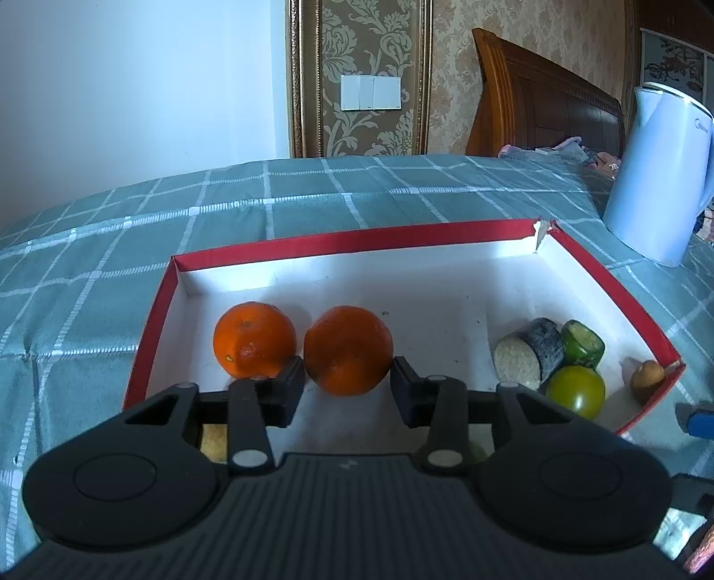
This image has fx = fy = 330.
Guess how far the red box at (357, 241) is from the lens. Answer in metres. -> 0.238 m
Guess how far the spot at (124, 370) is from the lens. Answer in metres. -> 0.169 m
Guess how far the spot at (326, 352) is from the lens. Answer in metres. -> 0.130 m
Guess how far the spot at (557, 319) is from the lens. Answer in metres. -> 0.209 m
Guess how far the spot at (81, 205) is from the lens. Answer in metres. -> 0.401 m
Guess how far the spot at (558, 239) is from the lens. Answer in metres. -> 0.254 m
